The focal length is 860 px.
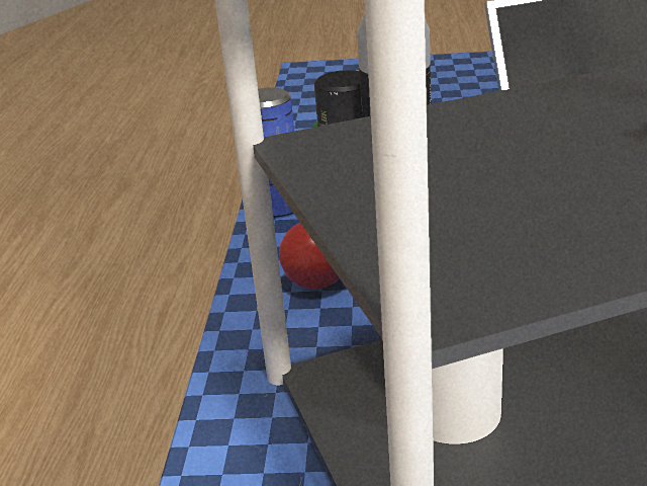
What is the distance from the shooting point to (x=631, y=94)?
626mm

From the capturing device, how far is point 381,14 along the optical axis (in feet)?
0.956

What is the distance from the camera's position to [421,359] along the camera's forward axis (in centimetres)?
36.3

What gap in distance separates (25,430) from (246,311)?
1130 millimetres

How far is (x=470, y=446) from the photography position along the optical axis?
1.988ft

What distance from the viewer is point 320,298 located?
80.6 centimetres

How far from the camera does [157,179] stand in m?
2.762

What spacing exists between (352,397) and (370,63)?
1.317 feet

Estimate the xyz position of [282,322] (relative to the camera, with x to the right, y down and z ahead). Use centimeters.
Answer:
(-3.2, 6.2, 67.3)

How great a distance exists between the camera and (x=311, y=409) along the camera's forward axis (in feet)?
2.146

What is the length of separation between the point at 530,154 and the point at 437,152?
0.060m

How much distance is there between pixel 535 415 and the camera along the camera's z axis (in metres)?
0.628

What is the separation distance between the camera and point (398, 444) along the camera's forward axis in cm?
38.7

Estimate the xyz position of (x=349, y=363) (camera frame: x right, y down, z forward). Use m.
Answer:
(0.021, 0.098, 0.699)

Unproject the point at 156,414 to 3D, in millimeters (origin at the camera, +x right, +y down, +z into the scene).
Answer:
(-339, 348, 1756)
